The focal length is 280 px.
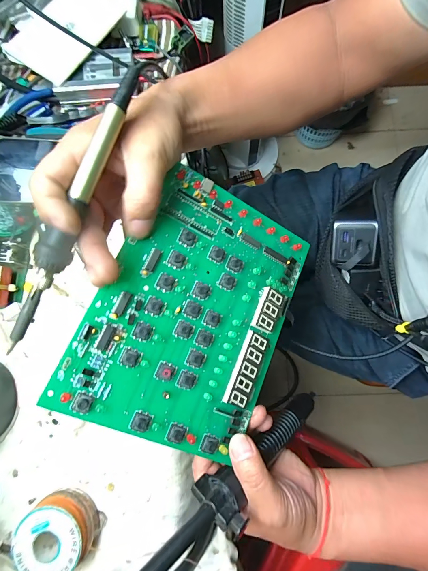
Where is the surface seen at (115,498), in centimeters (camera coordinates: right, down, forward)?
(-10.5, 22.8, 30.3)

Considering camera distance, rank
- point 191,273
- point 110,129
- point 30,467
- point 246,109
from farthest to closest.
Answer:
point 30,467, point 246,109, point 191,273, point 110,129

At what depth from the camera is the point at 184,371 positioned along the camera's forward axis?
0.757ft

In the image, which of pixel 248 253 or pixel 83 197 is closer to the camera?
pixel 83 197

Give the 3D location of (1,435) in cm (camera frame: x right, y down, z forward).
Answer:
(-24.4, 17.1, 32.8)

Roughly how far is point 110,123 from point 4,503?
40.2cm

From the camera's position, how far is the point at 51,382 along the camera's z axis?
0.655 ft

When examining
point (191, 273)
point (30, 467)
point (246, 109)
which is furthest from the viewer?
point (30, 467)

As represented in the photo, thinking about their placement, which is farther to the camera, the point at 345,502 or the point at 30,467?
the point at 30,467

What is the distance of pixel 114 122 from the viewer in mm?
186

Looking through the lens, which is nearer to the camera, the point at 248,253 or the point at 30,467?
the point at 248,253

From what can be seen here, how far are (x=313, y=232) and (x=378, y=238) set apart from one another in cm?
12.2

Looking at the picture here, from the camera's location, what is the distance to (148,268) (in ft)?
0.747

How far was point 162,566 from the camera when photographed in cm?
18.4

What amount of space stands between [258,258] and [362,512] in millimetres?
244

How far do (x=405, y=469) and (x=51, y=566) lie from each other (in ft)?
1.163

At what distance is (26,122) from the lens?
1.215 ft

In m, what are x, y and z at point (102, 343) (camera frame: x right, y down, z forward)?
(-0.083, 0.043, 0.212)

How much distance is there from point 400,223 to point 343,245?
0.199ft

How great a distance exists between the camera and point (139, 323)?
0.223 metres

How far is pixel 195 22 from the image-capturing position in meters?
0.468

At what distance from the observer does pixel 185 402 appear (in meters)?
0.229

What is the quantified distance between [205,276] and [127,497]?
0.842ft
